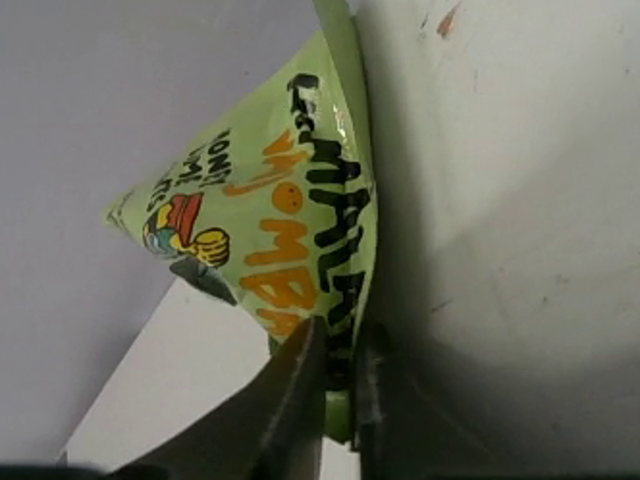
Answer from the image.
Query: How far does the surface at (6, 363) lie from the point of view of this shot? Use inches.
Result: Around 16.7 inches.
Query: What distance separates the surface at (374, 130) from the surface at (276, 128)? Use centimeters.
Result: Around 2.1 centimeters.
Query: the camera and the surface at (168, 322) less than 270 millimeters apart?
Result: No.
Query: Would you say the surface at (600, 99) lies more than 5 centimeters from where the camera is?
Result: Yes.
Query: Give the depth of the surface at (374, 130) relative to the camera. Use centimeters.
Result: Around 14.9 centimeters.
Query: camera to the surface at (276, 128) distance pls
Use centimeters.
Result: Around 15.5 centimeters.
